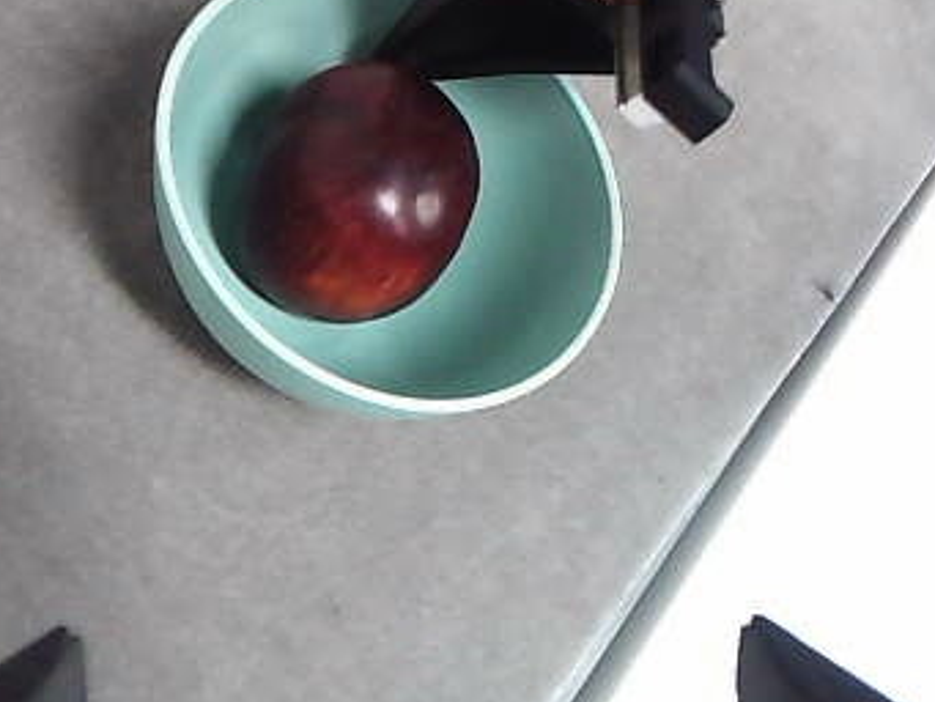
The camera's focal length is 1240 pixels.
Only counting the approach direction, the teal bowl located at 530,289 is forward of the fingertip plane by 20.7 cm.
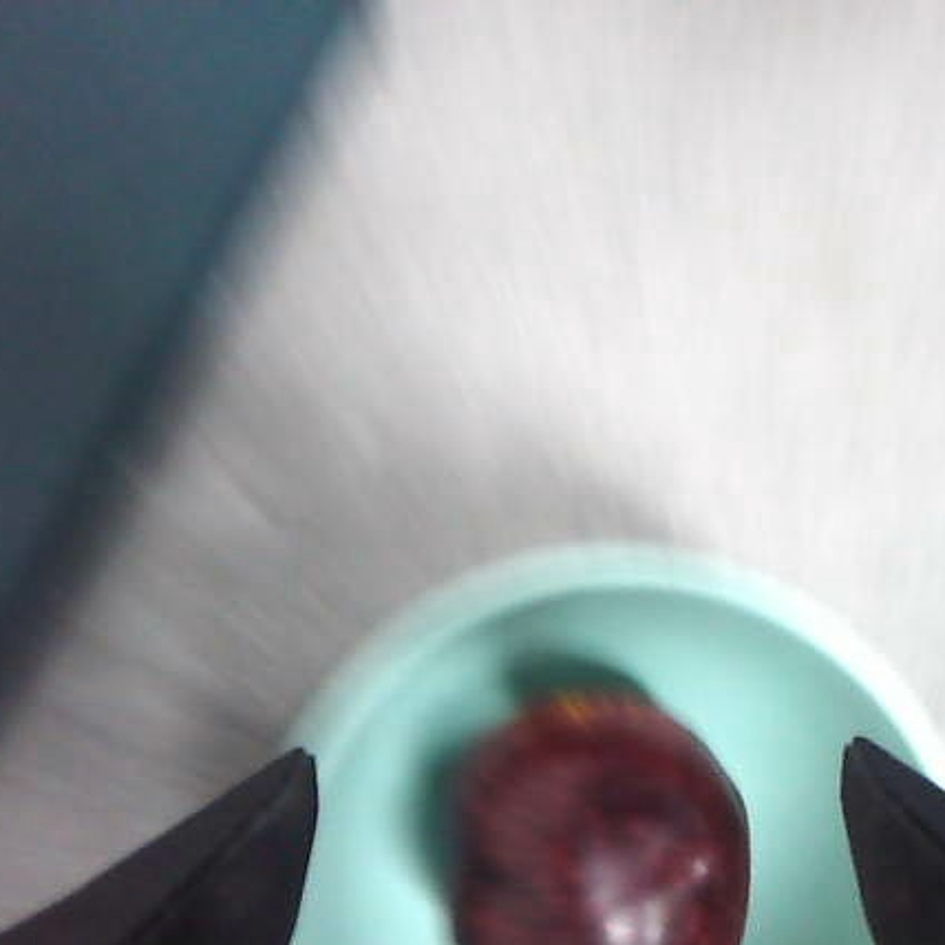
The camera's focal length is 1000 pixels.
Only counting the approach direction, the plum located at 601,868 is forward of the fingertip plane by 2.6 cm.
